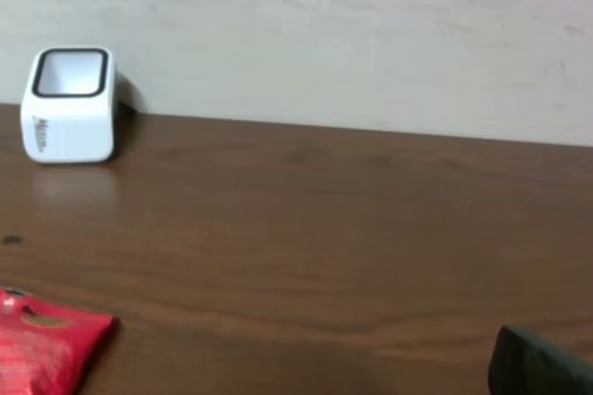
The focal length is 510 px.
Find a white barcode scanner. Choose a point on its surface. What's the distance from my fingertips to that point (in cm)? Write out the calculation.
Where the fingertips would meet: at (226, 377), depth ≈ 9.5 cm
White barcode scanner: at (67, 105), depth ≈ 47.8 cm
Ahead = object depth − fingertip depth = 47.8 − 9.5 = 38.3 cm
Right of the fingertips ≈ -15.1 cm
Down from the fingertips ≈ -11.6 cm
Straight-line distance = √(ahead² + right² + down²) = √(38.3² + (-15.1)² + (-11.6)²) = 42.8 cm
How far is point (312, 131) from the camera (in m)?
0.58
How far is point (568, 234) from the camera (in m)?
0.42
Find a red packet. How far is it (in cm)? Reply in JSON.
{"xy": [36, 336], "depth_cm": 27.1}
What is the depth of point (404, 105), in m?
0.58
